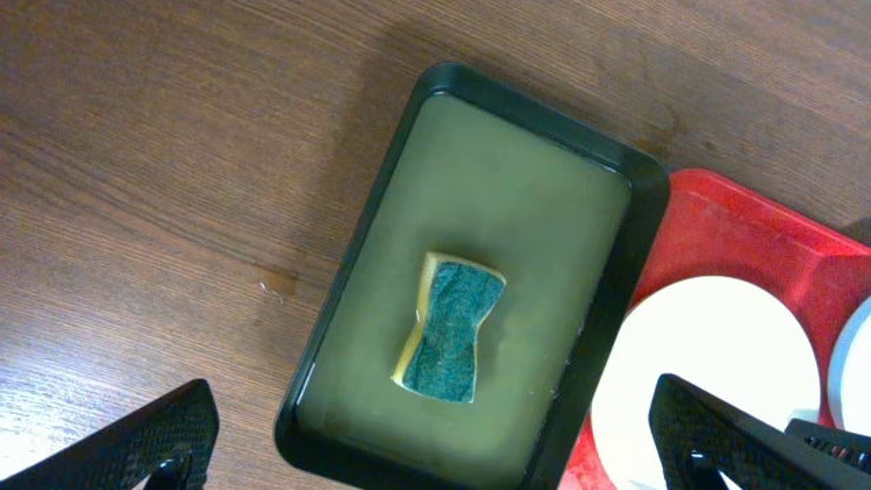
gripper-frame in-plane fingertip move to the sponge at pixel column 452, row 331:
Right 1.1 cm, down 10.6 cm
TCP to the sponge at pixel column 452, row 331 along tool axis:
16.5 cm
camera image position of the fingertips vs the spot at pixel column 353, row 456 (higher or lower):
Higher
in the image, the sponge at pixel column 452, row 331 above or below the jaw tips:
Above
